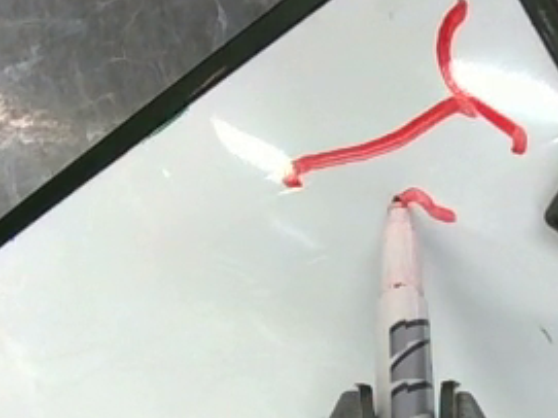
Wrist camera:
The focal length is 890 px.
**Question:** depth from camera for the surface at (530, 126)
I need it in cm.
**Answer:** 17.8

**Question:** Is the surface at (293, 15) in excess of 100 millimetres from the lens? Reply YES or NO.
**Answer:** YES.

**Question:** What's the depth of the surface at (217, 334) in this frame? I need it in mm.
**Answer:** 226

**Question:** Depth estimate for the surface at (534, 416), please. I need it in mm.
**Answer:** 192

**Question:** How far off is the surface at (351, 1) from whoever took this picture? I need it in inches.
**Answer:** 7.5

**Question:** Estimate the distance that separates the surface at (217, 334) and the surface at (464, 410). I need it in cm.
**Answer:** 11.3

